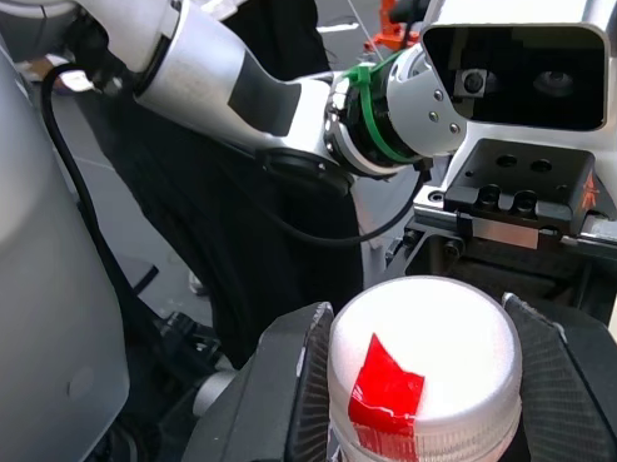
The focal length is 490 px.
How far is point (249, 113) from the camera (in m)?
0.301
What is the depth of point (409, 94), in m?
0.254
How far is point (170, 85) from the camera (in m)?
0.272
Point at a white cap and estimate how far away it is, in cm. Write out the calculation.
Pixel: (424, 351)
Edge pixels: (330, 372), (520, 378)
Size in the image = √((520 − 330)² + (378 − 372)²) = 190 px
True size ≈ 3.3 cm
Distance = focal length × true size / size in the image = 490 × 3.3 / 190 = 8.5 cm
